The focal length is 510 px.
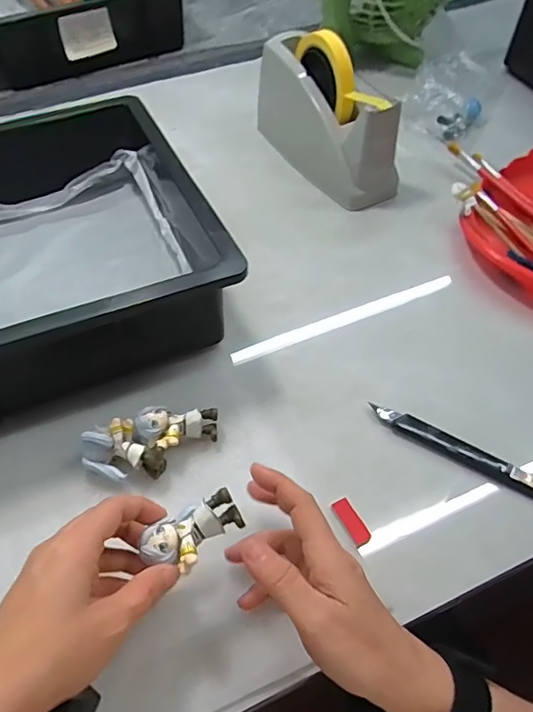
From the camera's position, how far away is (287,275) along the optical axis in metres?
0.53

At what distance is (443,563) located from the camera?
34.9 centimetres

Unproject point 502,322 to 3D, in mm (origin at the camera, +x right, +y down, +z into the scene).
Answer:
(214, -28, 479)

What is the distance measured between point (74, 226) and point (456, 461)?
0.45m

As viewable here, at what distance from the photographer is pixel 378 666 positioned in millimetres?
243

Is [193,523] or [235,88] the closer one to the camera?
[193,523]

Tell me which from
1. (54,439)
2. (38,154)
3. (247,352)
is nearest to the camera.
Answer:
(54,439)

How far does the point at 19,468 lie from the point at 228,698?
0.740 ft

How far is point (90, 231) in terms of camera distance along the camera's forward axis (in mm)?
554

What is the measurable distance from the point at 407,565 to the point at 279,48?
0.57 meters

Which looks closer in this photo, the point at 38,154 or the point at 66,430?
the point at 66,430

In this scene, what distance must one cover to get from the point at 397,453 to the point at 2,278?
410 millimetres

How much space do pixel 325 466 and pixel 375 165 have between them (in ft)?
1.12

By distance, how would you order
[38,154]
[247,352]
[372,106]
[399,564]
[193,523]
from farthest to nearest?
[38,154], [372,106], [247,352], [399,564], [193,523]

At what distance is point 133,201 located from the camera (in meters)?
0.58

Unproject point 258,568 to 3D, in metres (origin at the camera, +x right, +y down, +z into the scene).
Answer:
(-0.004, 0.115, 0.265)

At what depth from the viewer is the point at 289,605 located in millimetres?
254

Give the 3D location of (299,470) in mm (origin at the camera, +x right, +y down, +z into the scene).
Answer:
(25, 88, 382)

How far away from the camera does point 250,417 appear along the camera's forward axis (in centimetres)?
41.1

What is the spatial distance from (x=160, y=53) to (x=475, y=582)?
850mm

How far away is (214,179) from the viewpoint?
607 millimetres

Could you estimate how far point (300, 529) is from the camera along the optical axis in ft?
0.94

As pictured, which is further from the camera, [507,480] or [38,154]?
[38,154]
